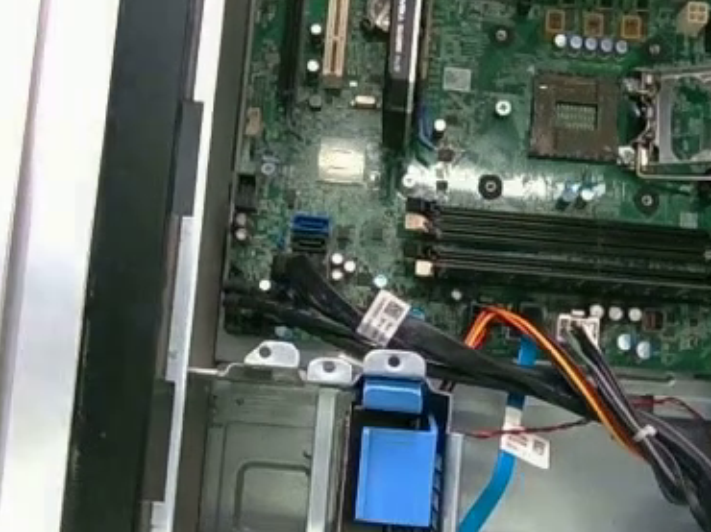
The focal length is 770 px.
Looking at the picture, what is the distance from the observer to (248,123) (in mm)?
368

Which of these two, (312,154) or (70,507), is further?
(312,154)

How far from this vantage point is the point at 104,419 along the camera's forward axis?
19.3 centimetres

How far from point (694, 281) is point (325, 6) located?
215 millimetres

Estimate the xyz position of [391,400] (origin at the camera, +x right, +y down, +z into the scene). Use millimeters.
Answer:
(10, 37, 206)

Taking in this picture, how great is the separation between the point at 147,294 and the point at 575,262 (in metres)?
0.216

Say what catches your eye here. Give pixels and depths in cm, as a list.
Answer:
- green board [577, 83]: 37.2 cm
- blue latch [396, 461]: 20.7 cm

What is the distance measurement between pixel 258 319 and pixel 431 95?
13.6cm

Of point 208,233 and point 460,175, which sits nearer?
point 208,233

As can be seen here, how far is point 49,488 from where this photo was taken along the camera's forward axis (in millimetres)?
361

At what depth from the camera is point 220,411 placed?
363 mm

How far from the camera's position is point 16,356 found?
37.3cm

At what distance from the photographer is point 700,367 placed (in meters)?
0.350

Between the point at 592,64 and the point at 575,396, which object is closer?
the point at 575,396

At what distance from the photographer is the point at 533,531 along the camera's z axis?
13.95 inches

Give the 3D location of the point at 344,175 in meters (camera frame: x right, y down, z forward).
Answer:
(-0.005, -0.042, 0.366)

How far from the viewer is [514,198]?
14.35 inches

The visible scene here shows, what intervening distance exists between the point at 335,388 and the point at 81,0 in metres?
0.288
